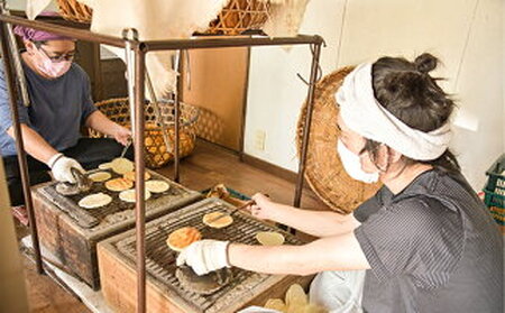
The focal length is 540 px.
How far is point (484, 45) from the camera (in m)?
1.76
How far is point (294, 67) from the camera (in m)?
2.28
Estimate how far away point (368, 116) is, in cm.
104.2
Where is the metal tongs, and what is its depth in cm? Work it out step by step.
Location: (232, 211)
Endpoints: (207, 222), (255, 201)
Apparent size = √((255 − 207)² + (222 − 201)²) = 52 px
Physical size ≈ 14.9 cm
Distance from the camera = focal length × physical size ÷ apparent size = 540 × 14.9 ÷ 52 = 154.7 cm
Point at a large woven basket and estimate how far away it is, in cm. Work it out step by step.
Location: (326, 150)
Endpoints: (319, 82), (340, 212)
Apparent size = √((340 − 319)² + (212 − 82)²) = 132 px
Physical size ≈ 51.7 cm
Distance from the camera = focal length × physical size ÷ apparent size = 540 × 51.7 ÷ 132 = 211.5 cm
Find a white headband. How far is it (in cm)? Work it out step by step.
Location: (384, 120)
Endpoints: (340, 88), (439, 156)
Apparent size = √((439 − 340)² + (156 − 88)²) = 120 px
Physical size ≈ 23.2 cm
Distance from the camera = focal length × physical size ÷ apparent size = 540 × 23.2 ÷ 120 = 104.4 cm
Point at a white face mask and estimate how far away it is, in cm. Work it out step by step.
Location: (355, 165)
Endpoints: (337, 144), (372, 183)
Apparent size = √((372 − 337)² + (183 − 144)²) = 52 px
Physical size ≈ 11.4 cm
Distance from the camera = focal length × physical size ÷ apparent size = 540 × 11.4 ÷ 52 = 118.4 cm
